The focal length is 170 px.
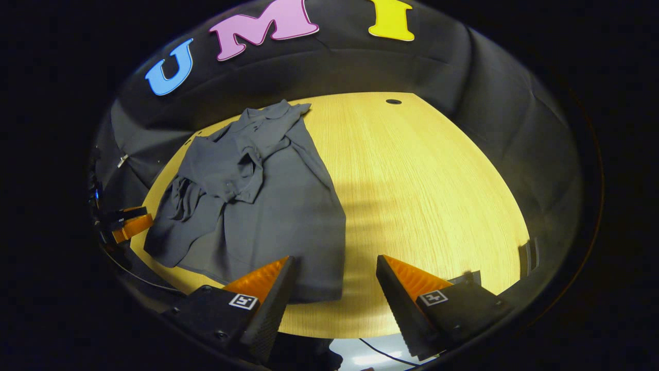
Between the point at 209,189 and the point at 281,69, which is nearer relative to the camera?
the point at 209,189

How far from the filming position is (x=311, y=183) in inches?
10.34

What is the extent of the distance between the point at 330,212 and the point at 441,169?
0.702ft

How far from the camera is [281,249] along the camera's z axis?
0.642ft

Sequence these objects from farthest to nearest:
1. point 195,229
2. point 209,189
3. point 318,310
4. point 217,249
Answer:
point 209,189 → point 195,229 → point 217,249 → point 318,310

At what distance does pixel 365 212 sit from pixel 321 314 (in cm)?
16.3

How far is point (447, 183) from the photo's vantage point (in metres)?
0.226

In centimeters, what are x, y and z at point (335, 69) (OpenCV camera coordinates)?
(1.9, -48.9, 44.5)

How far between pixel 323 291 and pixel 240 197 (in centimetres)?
21.6

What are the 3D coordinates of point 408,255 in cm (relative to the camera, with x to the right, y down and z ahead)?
(9.5, 9.0, 16.9)

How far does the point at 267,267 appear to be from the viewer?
0.395ft

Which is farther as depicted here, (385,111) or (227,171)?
(385,111)

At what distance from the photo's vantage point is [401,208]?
0.700ft

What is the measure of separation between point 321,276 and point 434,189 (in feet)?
0.713

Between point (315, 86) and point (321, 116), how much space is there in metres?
0.227

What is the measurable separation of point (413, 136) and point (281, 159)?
0.294m

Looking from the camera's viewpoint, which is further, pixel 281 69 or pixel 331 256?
pixel 281 69

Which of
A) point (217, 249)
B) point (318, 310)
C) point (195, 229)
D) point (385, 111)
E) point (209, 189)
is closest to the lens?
point (318, 310)

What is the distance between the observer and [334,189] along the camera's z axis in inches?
9.75

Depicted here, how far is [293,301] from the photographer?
15.1 cm

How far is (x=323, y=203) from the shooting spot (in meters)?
0.235

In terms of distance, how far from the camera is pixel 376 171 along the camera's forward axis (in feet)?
0.874

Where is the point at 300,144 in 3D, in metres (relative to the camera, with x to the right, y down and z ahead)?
(-0.059, -0.106, 0.321)
